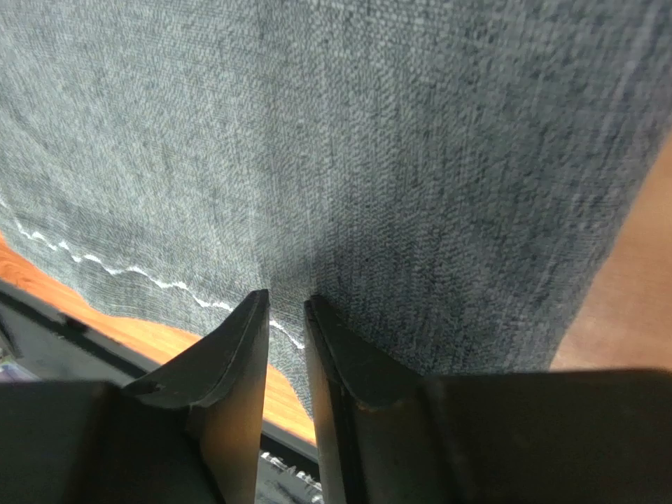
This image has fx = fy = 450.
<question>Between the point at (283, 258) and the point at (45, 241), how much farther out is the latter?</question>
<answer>approximately 7.7 centimetres</answer>
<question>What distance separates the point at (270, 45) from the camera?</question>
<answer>approximately 10.0 centimetres</answer>
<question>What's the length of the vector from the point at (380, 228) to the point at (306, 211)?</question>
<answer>approximately 2.2 centimetres</answer>
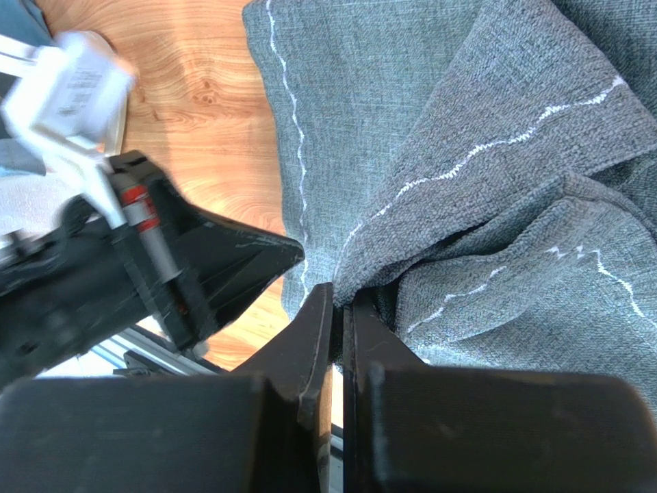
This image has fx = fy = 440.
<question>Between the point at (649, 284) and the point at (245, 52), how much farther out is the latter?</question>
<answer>approximately 11.4 centimetres</answer>
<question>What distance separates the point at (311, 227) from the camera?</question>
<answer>approximately 30.7 centimetres</answer>
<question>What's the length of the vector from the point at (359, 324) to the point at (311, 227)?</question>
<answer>approximately 20.5 centimetres</answer>
